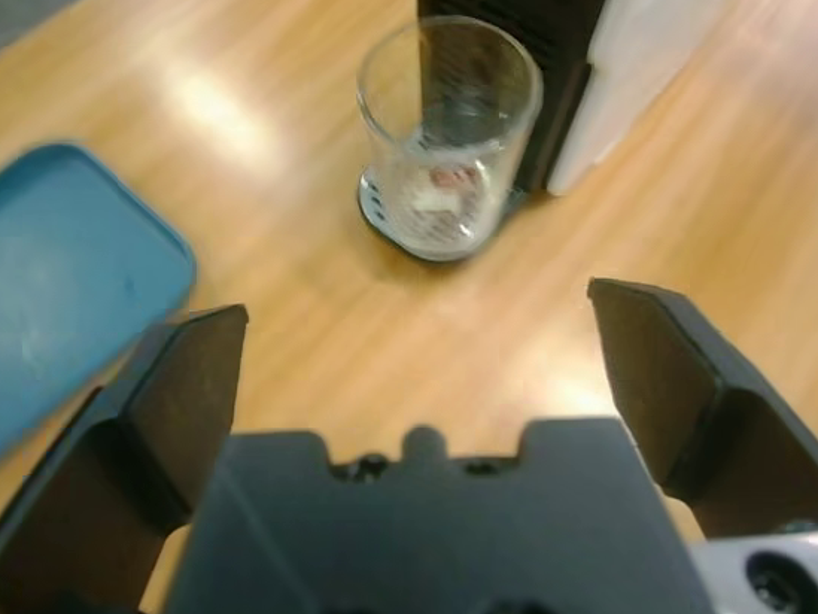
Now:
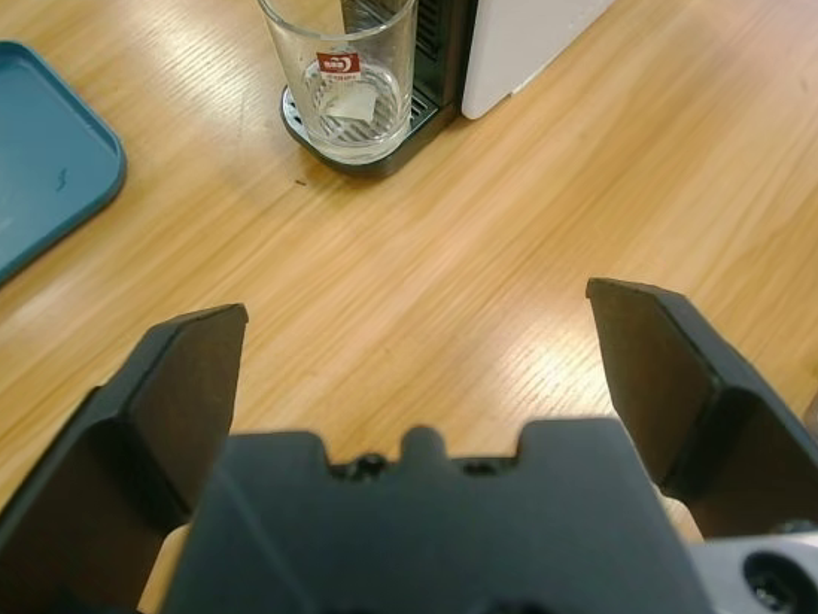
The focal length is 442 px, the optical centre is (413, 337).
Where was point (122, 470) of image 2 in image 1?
on the gripper
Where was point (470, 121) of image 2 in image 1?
[553, 197]
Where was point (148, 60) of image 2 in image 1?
[209, 154]
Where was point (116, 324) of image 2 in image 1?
hidden
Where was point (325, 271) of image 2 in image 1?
[415, 375]
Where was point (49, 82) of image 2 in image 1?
[109, 184]
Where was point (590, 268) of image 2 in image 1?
hidden
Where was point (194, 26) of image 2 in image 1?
[254, 115]
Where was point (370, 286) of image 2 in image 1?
[466, 389]
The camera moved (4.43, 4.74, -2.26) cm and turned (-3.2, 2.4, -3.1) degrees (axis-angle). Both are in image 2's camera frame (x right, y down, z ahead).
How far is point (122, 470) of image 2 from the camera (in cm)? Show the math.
Match in image 1: it moves with the camera, so can't triangulate
Depth ≈ 7.5 cm
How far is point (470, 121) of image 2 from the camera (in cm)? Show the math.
Match in image 1: (553, 197)
Lens distortion: small
Corrected for the turn = (553, 197) rotated by (3.2, -2.4, 3.1) degrees = (543, 179)
Disparity in x = 543 - 470 = 73 px
Pixels from centre = 543 - 413 = 130 px
Depth = (focal length * move right - pixels from centre * move ahead) / disparity = (442 * 4.43 - 130 * (-2.26)) / 73 = (1958.06 - (-293.8)) / 73 = 2251.86 / 73 = 30.8 cm
